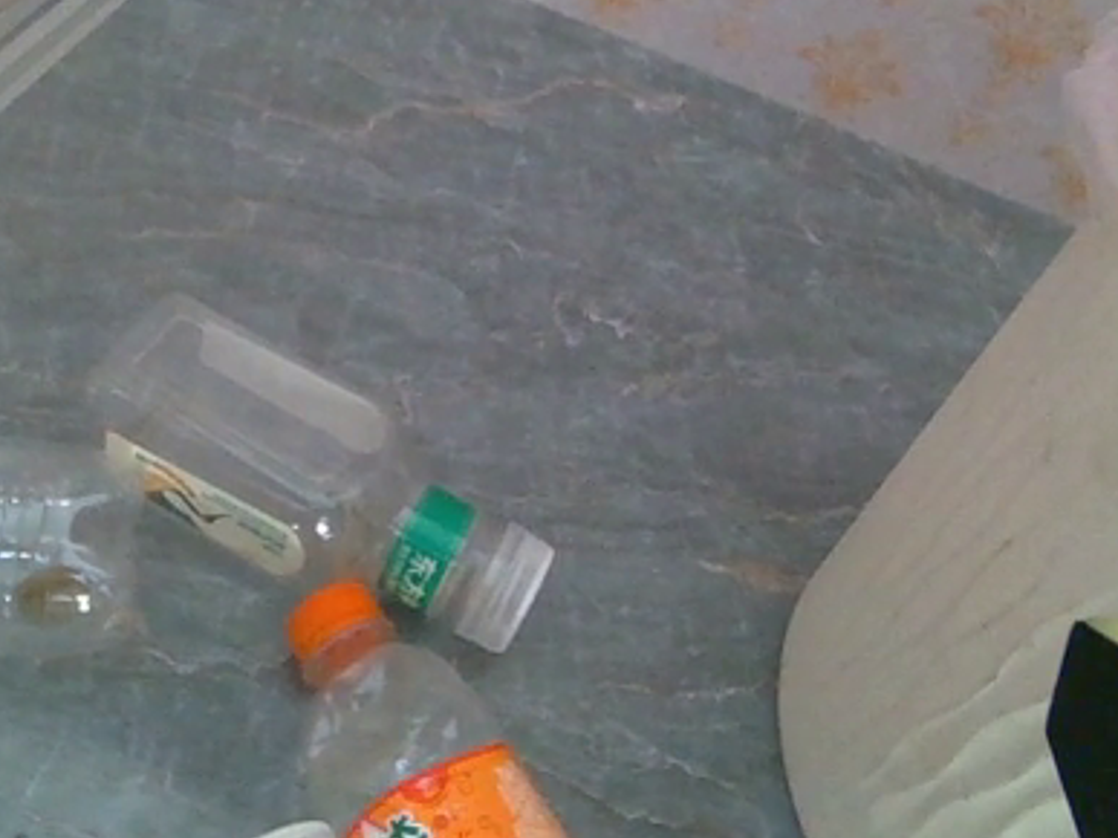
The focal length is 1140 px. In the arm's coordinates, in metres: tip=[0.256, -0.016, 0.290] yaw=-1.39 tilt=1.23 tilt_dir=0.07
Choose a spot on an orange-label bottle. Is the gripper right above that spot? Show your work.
Orange-label bottle: at (463, 836)
Spot straight below the gripper: below the picture
Gap right in the picture ~ 0.053 m
Gap up in the picture ~ 0.057 m
Picture right, in the arm's axes = (cos(yaw), sin(yaw)) = (cos(-1.39), sin(-1.39)) = (0.180, -0.984)
Picture up, in the arm's axes = (-sin(yaw), cos(yaw)) = (0.984, 0.180)
Move = gap right * picture right + gap up * picture up = 0.053 * (0.180, -0.984) + 0.057 * (0.984, 0.180) = (0.066, -0.042) m
Goal = tip + move = (0.256, -0.016) + (0.066, -0.042) = (0.322, -0.058) m
Distance to move = sqrt(0.066**2 + (-0.042)**2) = 0.078 m
Lined up (within 0.02 m)? 0.078 >= 0.02, so no
